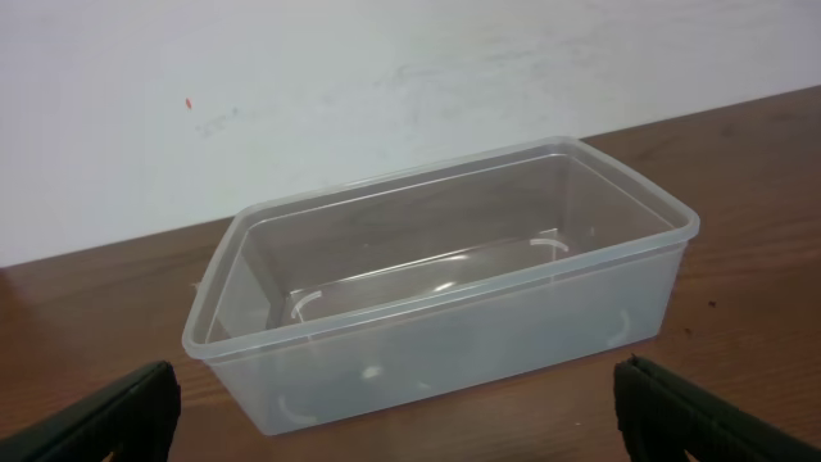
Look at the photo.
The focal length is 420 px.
longest extent of the container seen at <406, 286> (metres): 0.32
the container seen at <406, 286> depth value (metres): 0.40
